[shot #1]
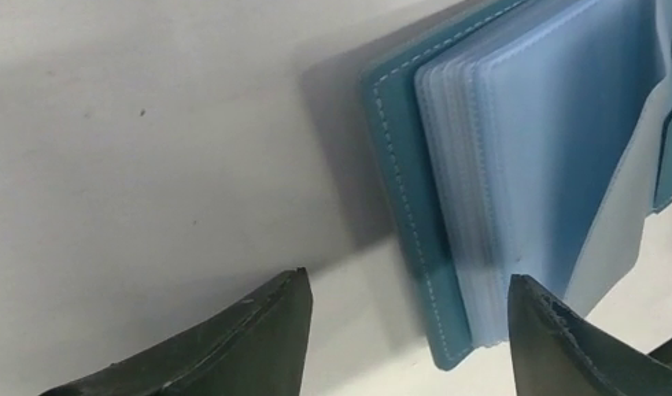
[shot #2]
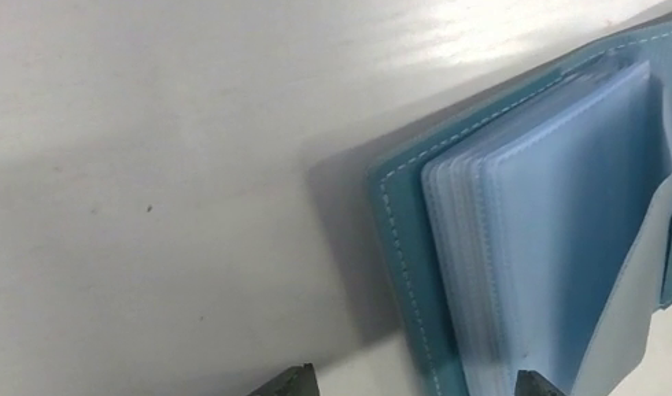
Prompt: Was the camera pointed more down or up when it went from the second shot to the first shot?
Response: down

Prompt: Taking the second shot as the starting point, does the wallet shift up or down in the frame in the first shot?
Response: up

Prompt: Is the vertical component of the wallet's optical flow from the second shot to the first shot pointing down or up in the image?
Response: up

